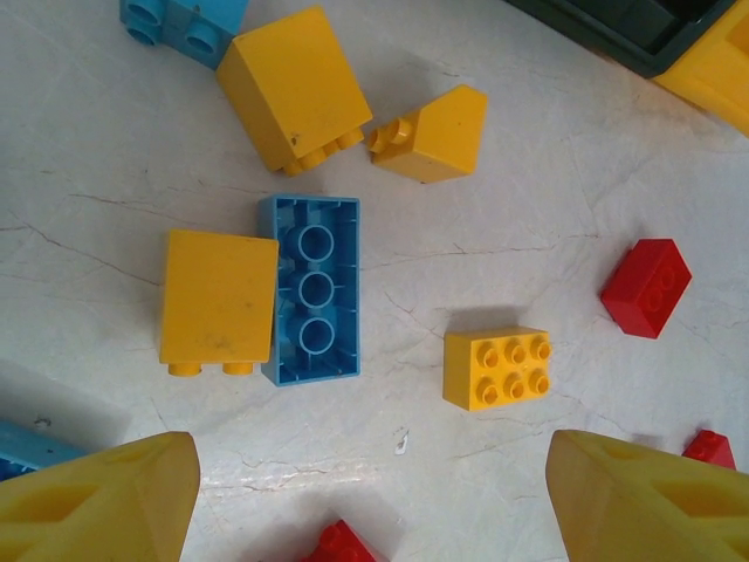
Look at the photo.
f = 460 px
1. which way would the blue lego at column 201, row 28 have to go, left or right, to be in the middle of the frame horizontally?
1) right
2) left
1)
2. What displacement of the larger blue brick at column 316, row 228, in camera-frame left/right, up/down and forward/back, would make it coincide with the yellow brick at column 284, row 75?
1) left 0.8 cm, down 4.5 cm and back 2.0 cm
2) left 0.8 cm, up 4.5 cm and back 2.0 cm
2)
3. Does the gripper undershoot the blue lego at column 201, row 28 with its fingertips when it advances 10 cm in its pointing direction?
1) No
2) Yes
1)
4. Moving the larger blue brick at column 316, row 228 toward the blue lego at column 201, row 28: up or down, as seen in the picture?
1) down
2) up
2)
